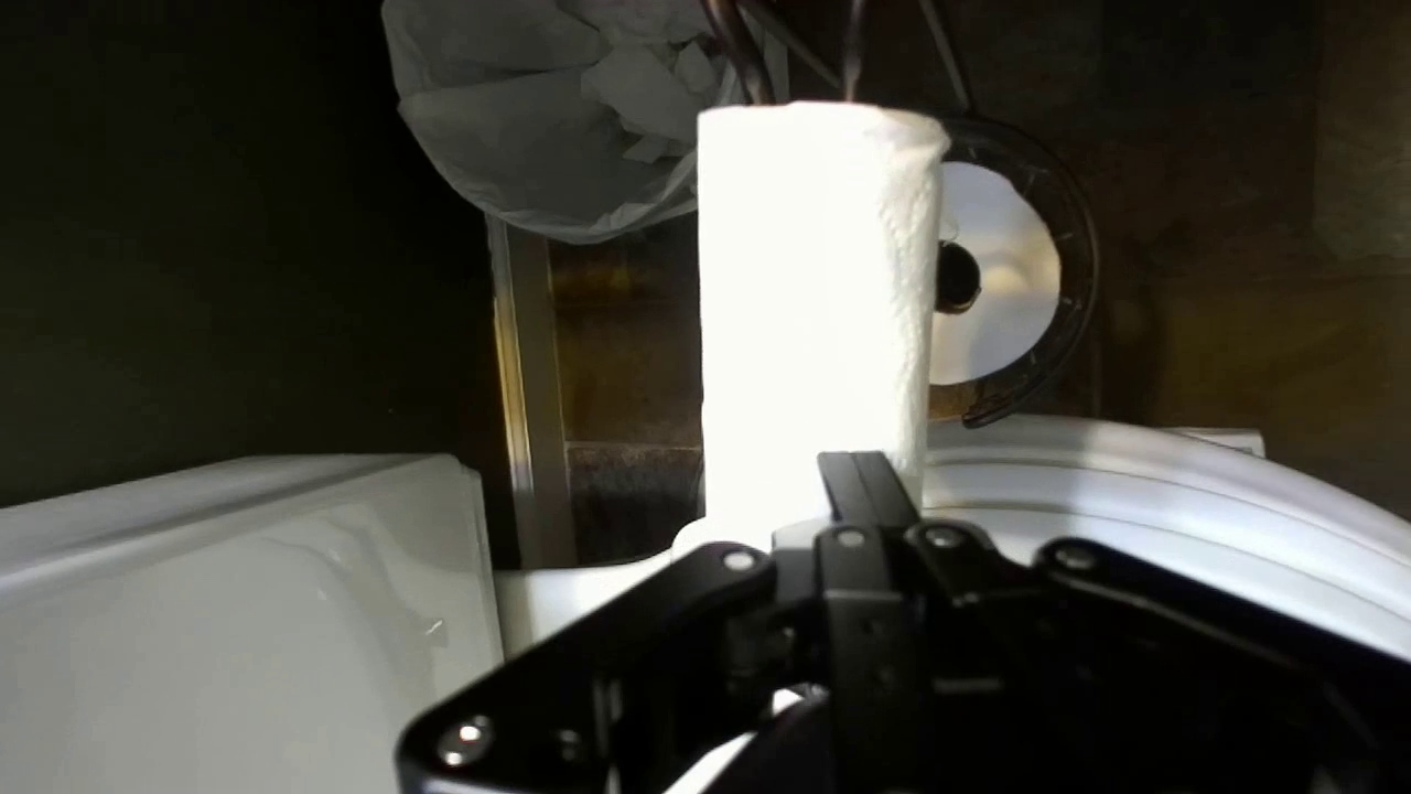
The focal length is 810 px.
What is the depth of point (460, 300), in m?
0.793
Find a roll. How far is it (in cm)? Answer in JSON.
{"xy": [809, 298], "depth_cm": 17.0}
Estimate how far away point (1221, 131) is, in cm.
66.3
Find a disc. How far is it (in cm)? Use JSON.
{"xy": [1011, 264], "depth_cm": 47.1}
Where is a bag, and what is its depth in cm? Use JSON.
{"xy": [517, 122], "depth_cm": 66.2}
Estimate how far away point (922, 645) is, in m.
0.094
